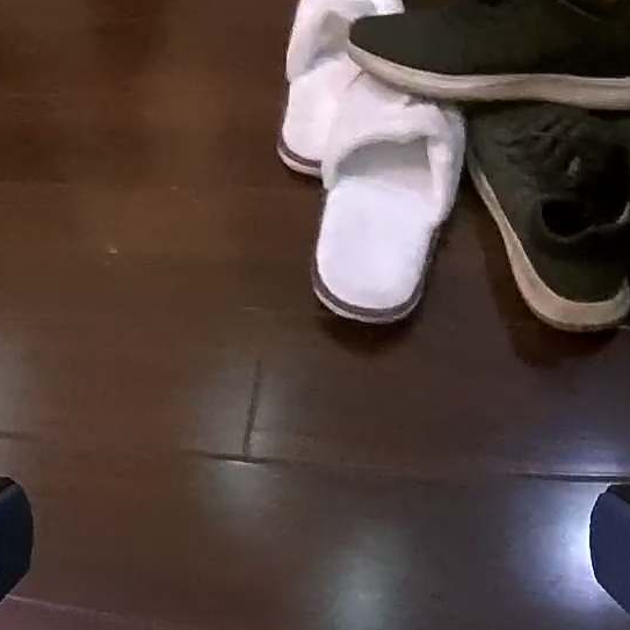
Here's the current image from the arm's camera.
Is the white slipper near (392, 151) thinner than 40mm across?
Answer: Nope
From the camera's view, to reach the white slipper near (392, 151), which way must the black knit sneaker near (535, 36) travel horizontally?
Answer: Left
Using the white slipper near (392, 151) as the origin, is the black knit sneaker near (535, 36) up or down along the image's vertical axis?
Answer: Up
